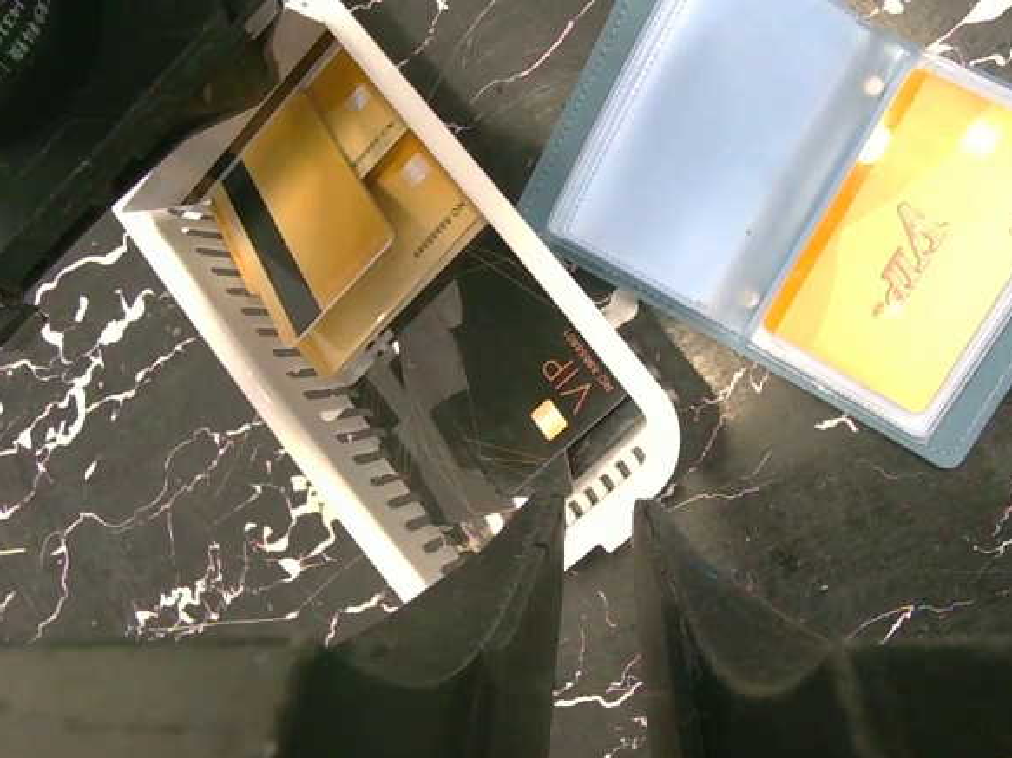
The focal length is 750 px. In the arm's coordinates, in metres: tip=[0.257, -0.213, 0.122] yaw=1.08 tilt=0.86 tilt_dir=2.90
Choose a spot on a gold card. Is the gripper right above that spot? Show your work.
Gold card: pixel (959, 181)
Going straight down, the gripper lands at: (660, 475)
Gap right in the picture ≈ 0.080 m
Gap up in the picture ≈ 0.084 m
Picture right, in the arm's axes = (cos(yaw), sin(yaw)) = (cos(1.08), sin(1.08)) = (0.471, 0.882)
Picture up, in the arm's axes = (-sin(yaw), cos(yaw)) = (-0.882, 0.471)
Move = gap right * picture right + gap up * picture up = 0.080 * (0.471, 0.882) + 0.084 * (-0.882, 0.471) = (-0.036, 0.110) m
Target = tip + move = (0.257, -0.213) + (-0.036, 0.110) = (0.221, -0.103) m
Distance to move = sqrt((-0.036)^2 + 0.110^2) = 0.116 m
Lined up (within 0.02 m)? 0.116 >= 0.02, so no
